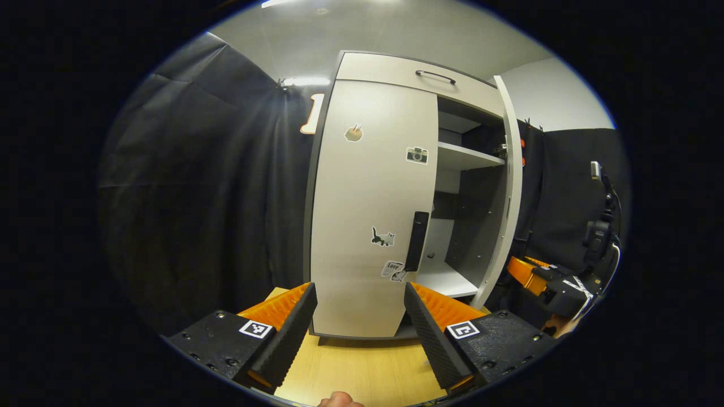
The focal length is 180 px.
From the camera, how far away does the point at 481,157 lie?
391mm

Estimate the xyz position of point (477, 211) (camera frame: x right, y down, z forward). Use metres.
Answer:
(0.398, 0.021, 0.532)

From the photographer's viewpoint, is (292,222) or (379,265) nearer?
(379,265)

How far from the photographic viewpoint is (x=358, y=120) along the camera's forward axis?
1.116 ft

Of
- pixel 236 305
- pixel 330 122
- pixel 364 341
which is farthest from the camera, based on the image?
pixel 236 305

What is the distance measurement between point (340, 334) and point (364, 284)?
0.247 meters

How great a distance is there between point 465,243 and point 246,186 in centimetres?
102.2

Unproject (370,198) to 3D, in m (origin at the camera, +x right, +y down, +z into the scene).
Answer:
(0.017, -0.019, 0.361)

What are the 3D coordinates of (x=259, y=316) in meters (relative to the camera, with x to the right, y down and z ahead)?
(-0.064, 0.078, 0.079)

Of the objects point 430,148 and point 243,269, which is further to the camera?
point 243,269

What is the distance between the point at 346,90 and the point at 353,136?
0.459 feet

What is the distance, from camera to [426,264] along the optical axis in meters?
0.675

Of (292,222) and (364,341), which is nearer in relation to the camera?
(364,341)

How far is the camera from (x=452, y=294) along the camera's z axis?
438mm

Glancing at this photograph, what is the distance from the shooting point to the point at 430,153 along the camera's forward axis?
0.352 m

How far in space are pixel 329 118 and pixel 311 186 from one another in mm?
170

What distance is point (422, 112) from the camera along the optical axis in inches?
13.45

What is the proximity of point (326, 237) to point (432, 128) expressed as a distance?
1.172 feet

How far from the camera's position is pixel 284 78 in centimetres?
82.0

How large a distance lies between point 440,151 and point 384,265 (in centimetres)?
35.4

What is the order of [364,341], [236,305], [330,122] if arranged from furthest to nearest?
1. [236,305]
2. [364,341]
3. [330,122]

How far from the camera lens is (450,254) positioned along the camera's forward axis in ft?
2.228

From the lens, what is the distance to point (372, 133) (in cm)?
34.4
